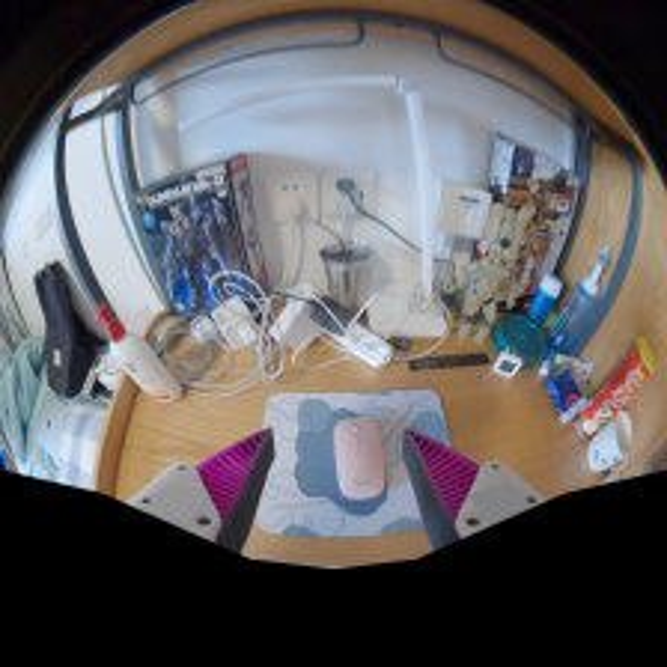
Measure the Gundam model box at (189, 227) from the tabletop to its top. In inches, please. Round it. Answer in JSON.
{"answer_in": 12}
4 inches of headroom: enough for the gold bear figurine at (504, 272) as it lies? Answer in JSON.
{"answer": false}
